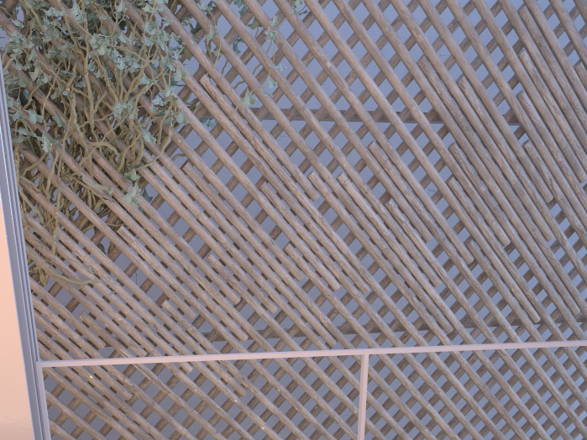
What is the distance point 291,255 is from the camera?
2847mm

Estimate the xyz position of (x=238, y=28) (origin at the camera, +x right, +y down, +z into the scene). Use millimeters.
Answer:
(-195, -582, 2797)

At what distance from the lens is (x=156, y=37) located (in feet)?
8.78

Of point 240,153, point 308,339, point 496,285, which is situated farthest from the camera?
point 240,153

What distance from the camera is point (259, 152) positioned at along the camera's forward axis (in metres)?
2.81

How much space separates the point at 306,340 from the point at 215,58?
3.36ft

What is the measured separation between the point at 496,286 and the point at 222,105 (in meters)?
1.33

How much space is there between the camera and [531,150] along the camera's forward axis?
3.16 metres

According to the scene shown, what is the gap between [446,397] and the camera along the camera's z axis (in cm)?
307

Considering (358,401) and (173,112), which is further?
(358,401)

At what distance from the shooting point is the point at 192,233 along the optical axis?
2.78m

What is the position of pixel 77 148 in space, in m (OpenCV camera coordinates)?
(-0.74, -0.23, 2.67)

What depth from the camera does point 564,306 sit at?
10.6ft

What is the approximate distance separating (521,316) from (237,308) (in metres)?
1.25

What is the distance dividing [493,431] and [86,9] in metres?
2.26

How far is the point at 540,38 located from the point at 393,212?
0.80 metres

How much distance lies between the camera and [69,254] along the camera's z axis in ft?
8.48

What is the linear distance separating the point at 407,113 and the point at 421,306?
698 millimetres

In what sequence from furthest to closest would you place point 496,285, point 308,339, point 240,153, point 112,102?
point 240,153 → point 496,285 → point 308,339 → point 112,102

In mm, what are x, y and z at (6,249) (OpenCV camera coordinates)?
(-408, 34, 1039)

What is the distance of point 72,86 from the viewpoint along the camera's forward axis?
257 cm

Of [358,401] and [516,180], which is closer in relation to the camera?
[516,180]
